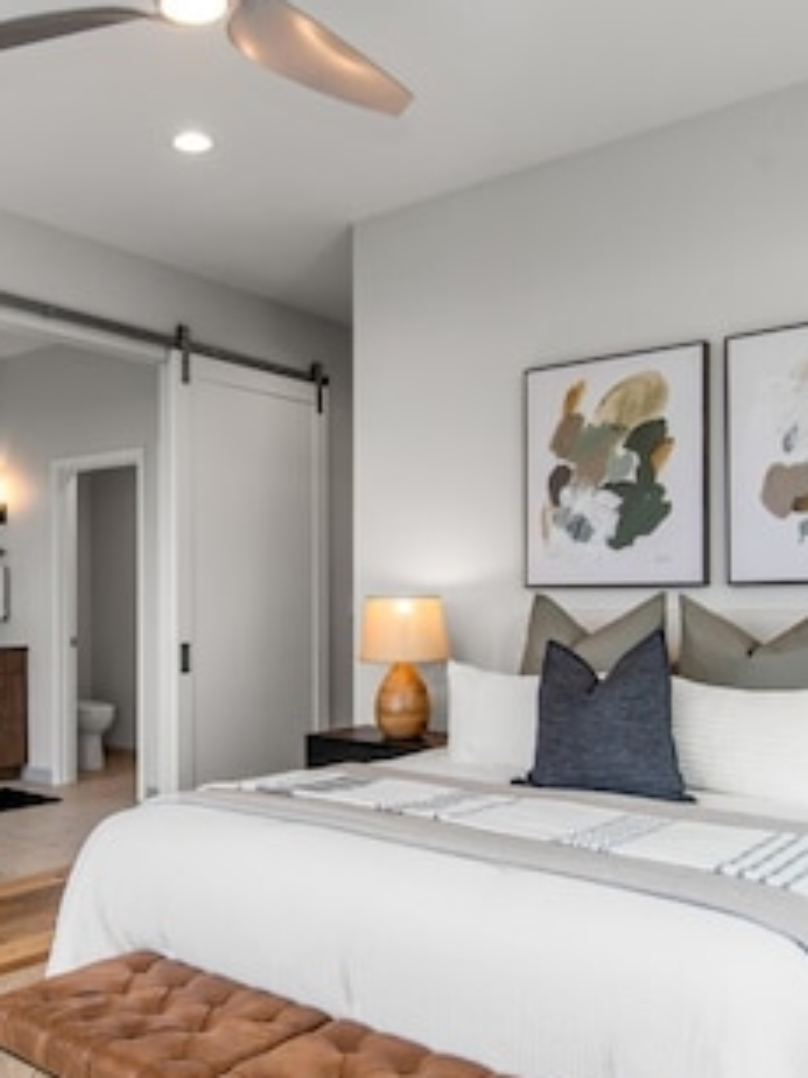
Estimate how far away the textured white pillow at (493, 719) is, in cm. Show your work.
Edge pixels: (493, 670), (493, 771)
Real span ~ 32.4 cm
Span in pixels = 771 - 670 = 101 px
Focal length ~ 1040 px
Depth = focal length * real span / span in pixels = 1040 * 32.4 / 101 = 333.6 cm
